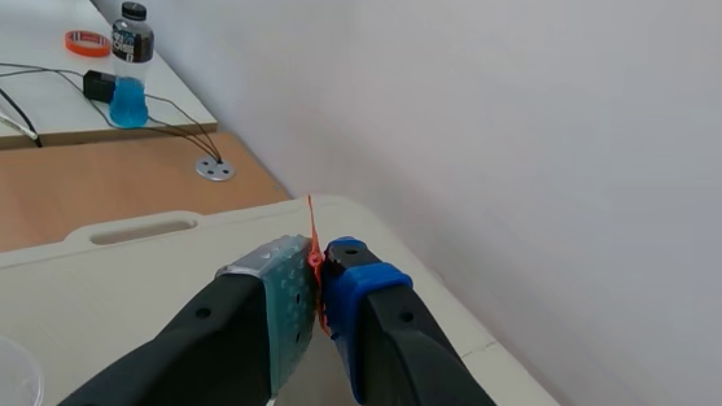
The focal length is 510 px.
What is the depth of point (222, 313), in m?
0.089
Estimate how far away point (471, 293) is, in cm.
73.5
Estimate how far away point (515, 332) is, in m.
0.695
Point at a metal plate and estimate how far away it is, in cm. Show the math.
Pixel: (213, 170)
Endpoints: (195, 164), (234, 174)
Apparent size = √((234 − 195)² + (174 − 164)²) = 40 px
Actual size ≈ 7.5 cm
Distance = focal length × actual size / apparent size = 510 × 7.5 / 40 = 95.6 cm
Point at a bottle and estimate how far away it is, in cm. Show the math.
Pixel: (132, 36)
Endpoints: (129, 127), (134, 3)
Apparent size = √((134 − 129)² + (127 − 3)²) = 124 px
Actual size ≈ 22.8 cm
Distance = focal length × actual size / apparent size = 510 × 22.8 / 124 = 93.8 cm
